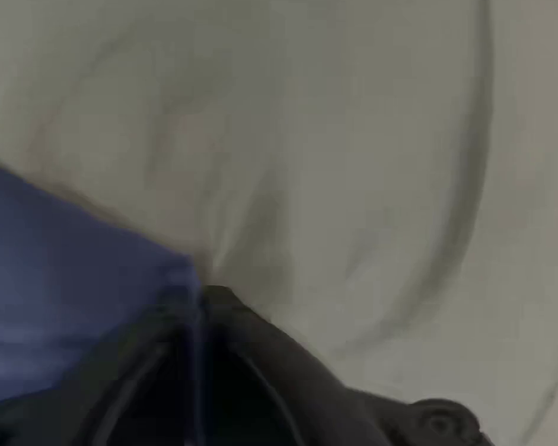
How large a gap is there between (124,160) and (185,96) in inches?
1.44

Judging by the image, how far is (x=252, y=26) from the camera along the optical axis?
0.138 meters

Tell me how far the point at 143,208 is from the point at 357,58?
12.1 centimetres

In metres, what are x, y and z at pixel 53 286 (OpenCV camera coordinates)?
(-0.095, 0.032, 0.123)

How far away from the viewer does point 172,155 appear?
0.120 metres

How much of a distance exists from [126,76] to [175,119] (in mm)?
30

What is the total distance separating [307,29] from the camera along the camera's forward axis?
0.146 m

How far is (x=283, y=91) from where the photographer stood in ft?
0.446

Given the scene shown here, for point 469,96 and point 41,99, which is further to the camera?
point 469,96

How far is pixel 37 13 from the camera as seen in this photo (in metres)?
0.111

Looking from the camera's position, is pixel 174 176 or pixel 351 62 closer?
pixel 174 176

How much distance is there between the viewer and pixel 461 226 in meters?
0.150

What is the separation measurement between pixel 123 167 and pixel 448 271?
145 mm

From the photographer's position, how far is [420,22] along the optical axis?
0.554 feet

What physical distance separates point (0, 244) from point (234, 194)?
109mm

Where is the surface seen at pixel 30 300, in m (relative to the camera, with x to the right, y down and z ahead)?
(-0.106, 0.040, 0.120)

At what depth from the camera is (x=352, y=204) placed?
0.446 ft

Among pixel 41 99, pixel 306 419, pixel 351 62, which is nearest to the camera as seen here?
pixel 306 419

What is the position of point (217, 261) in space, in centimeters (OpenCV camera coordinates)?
(-2.1, 1.4, 11.9)

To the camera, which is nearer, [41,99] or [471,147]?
[41,99]

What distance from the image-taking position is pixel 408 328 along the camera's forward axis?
0.443 feet

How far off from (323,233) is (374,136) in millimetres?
50

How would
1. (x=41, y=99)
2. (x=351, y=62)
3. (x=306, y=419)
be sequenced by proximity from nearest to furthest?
(x=306, y=419) → (x=41, y=99) → (x=351, y=62)
